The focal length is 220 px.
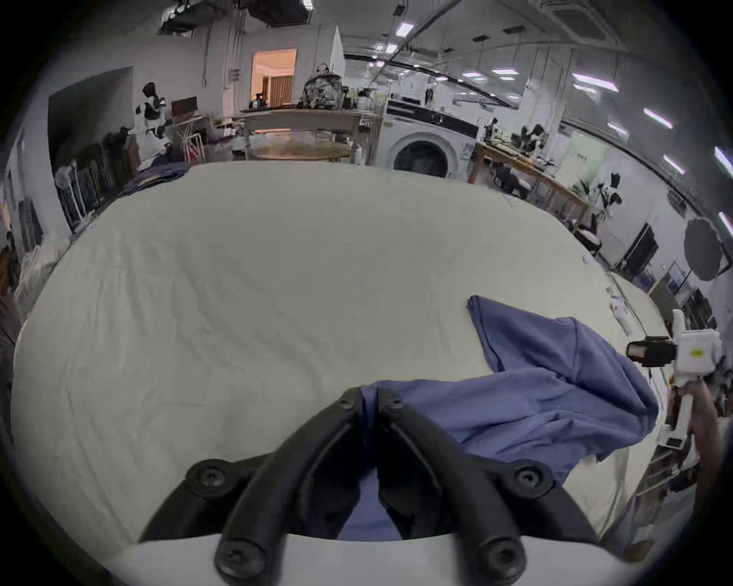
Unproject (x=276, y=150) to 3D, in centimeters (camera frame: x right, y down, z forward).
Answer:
(-64.2, -102.1, 124.7)

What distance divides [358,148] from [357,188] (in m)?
1.064

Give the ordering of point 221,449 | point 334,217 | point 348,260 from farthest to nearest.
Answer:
point 334,217, point 348,260, point 221,449

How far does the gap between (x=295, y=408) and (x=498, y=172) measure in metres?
4.806

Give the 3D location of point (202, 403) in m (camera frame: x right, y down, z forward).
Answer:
(-0.161, 0.108, 0.155)

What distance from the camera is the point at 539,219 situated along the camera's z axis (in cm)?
71.6

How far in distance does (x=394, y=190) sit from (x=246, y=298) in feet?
1.598

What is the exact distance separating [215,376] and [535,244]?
777 mm

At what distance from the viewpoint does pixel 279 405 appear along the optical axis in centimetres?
17.7

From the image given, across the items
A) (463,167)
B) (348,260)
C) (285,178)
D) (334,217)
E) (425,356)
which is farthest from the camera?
(463,167)

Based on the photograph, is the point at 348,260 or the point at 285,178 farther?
the point at 285,178

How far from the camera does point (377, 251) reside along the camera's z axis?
35.2 centimetres

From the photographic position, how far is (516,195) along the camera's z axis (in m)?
3.285

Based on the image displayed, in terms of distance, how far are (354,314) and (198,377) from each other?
0.194m

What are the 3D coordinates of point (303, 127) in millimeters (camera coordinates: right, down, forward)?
(-388, -1016, 1041)

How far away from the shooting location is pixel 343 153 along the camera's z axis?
1.290m

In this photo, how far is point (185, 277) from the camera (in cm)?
24.3

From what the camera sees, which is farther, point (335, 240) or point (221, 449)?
point (335, 240)

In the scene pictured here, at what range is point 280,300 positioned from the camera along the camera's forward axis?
255 millimetres

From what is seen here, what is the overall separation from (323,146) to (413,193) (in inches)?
49.14

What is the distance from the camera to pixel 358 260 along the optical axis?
32.8cm

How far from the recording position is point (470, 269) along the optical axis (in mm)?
366

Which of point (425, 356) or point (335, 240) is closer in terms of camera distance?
point (425, 356)
